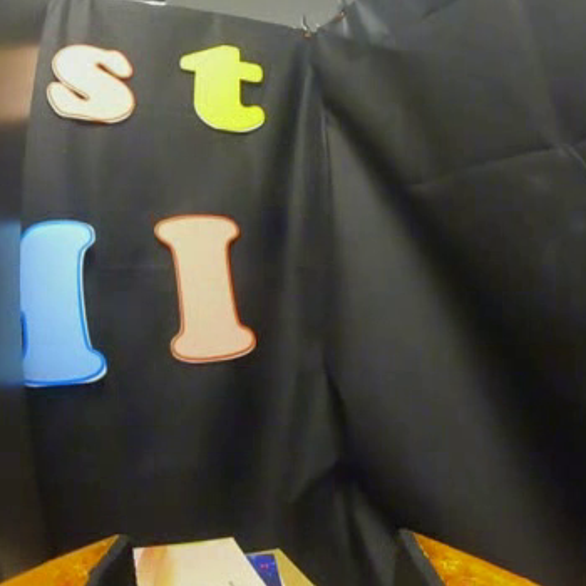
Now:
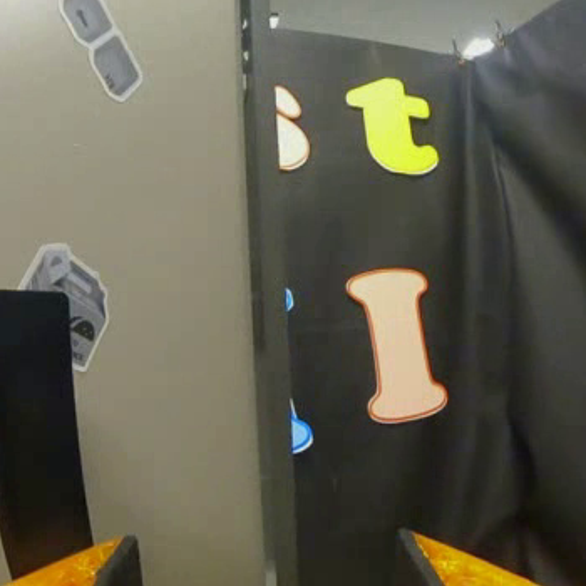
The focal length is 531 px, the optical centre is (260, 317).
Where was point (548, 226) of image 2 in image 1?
[364, 178]
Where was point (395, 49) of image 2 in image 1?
[243, 21]
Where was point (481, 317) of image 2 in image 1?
[300, 269]
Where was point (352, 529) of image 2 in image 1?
[158, 466]
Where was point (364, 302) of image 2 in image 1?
[171, 245]
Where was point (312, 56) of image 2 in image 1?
[161, 26]
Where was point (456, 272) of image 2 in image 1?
[276, 224]
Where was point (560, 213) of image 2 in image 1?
[374, 164]
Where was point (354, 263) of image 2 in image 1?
[164, 209]
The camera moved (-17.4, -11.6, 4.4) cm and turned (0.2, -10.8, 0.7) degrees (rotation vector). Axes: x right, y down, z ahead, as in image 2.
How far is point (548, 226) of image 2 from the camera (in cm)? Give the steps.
Same point in image 1: (364, 178)
Lens distortion: too large to triangulate
Depth by eye ≈ 92.6 cm
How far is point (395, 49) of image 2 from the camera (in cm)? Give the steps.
Same point in image 1: (243, 21)
Lens distortion: too large to triangulate
Depth by eye ≈ 112.8 cm
